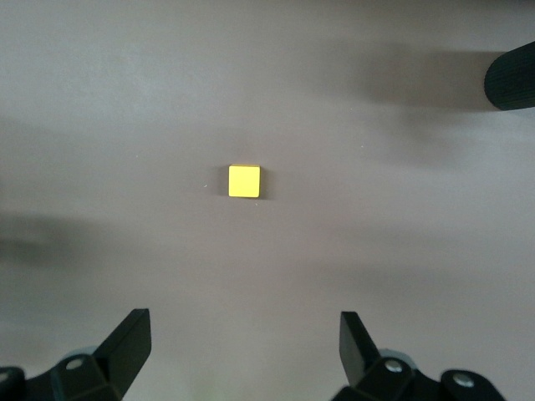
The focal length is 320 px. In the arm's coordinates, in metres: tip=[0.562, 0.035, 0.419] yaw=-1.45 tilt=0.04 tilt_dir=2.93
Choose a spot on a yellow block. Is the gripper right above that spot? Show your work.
Yellow block: pixel (244, 182)
Going straight down, the gripper lands at: (264, 199)
Error right in the picture ≈ -0.030 m
Error up in the picture ≈ 0.035 m
Picture right, in the arm's axes = (cos(yaw), sin(yaw)) = (cos(-1.45), sin(-1.45)) = (0.121, -0.993)
Picture up, in the arm's axes = (-sin(yaw), cos(yaw)) = (0.993, 0.121)
Move = error right × picture right + error up × picture up = -0.030 × (0.121, -0.993) + 0.035 × (0.993, 0.121) = (0.031, 0.034) m
Goal = tip + move = (0.562, 0.035) + (0.031, 0.034) = (0.593, 0.069) m
Distance to move = √(0.031² + 0.034²) = 0.046 m
Lined up (within 0.02 m)? 0.046 ≥ 0.02, so no
